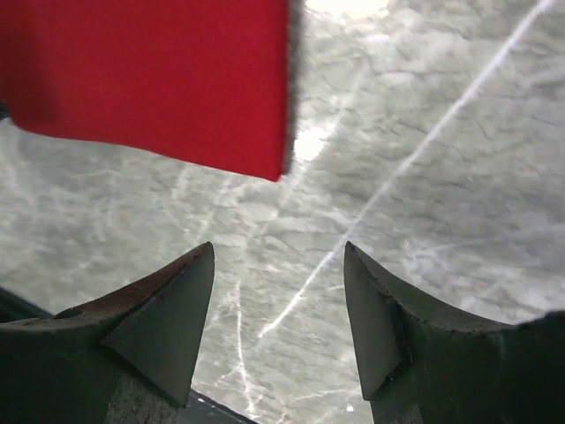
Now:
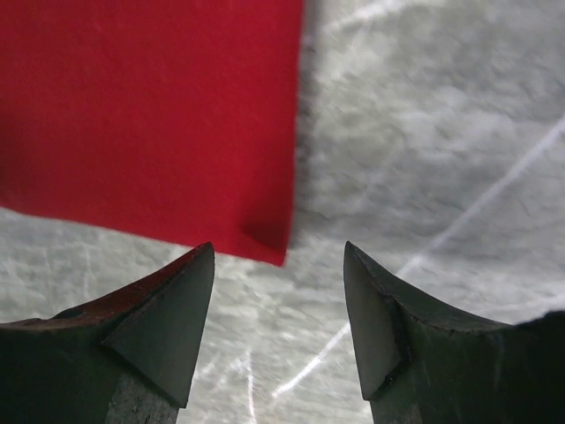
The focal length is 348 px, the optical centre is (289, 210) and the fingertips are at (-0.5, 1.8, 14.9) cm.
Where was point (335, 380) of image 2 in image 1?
[314, 320]
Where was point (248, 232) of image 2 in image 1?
[244, 160]
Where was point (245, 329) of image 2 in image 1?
[236, 260]
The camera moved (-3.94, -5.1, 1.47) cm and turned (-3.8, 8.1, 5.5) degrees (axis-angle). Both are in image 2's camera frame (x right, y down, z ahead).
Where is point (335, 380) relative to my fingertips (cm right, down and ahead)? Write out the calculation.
Match in image 1: (314, 320)
Lens distortion: small
With the camera's turn undone = (314, 320) rotated by (3.8, -8.1, -5.5) degrees = (274, 294)
Parallax in y = 294 - 380 = -86 px
Pixels from centre = 294 - 210 = 84 px
Depth = (focal length · move down - pixels from centre · move ahead) / parallax = (348 · (-5.1) - 84 · 1.47) / (-86) = (-1774.8 - 123.48) / (-86) = -1898.28 / (-86) = 22.1 cm
Right of the camera = (x - centre x) · depth / focal length = (335 - 289) · 22.1 / 348 = 2.9 cm
Down from the camera = (y - centre y) · depth / focal length = (380 - 210) · 22.1 / 348 = 10.8 cm
Offset = (right, down, depth) - fingertips = (2.9, 10.8, 22.1) - (-0.5, 1.8, 14.9) = (3.4, 9.0, 7.2) cm
Would the fingertips close on that exact spot? no
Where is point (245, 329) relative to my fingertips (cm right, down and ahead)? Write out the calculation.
Match in image 1: (236, 260)
Lens distortion: small
With the camera's turn undone = (236, 260) rotated by (3.8, -8.1, -5.5) degrees = (189, 245)
Parallax in y = 245 - 329 = -84 px
Pixels from centre = 245 - 210 = 35 px
Depth = (focal length · move down - pixels from centre · move ahead) / parallax = (348 · (-5.1) - 35 · 1.47) / (-84) = (-1774.8 - 51.45) / (-84) = -1826.25 / (-84) = 21.7 cm
Right of the camera = (x - centre x) · depth / focal length = (245 - 289) · 21.7 / 348 = -2.7 cm
Down from the camera = (y - centre y) · depth / focal length = (329 - 210) · 21.7 / 348 = 7.4 cm
Offset = (right, down, depth) - fingertips = (-2.7, 7.4, 21.7) - (-0.5, 1.8, 14.9) = (-2.2, 5.6, 6.8) cm
Would the fingertips close on that exact spot? no
